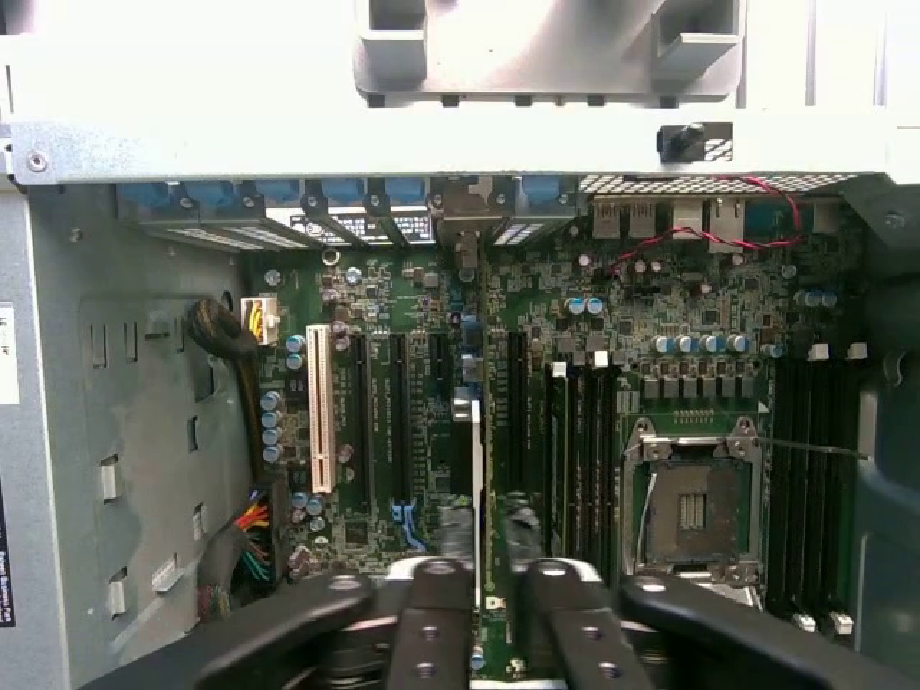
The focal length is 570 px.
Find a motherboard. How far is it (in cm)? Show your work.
Location: (592, 377)
Edge pixels: (288, 483), (813, 398)
Span in the image = √((813 - 288)² + (483 - 398)²) = 532 px
Actual span ≈ 28.4 cm
Depth = focal length × actual span / span in the image = 570 × 28.4 / 532 = 30.4 cm
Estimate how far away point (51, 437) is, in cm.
15.5
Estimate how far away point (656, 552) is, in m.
0.307
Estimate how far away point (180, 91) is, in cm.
29.7
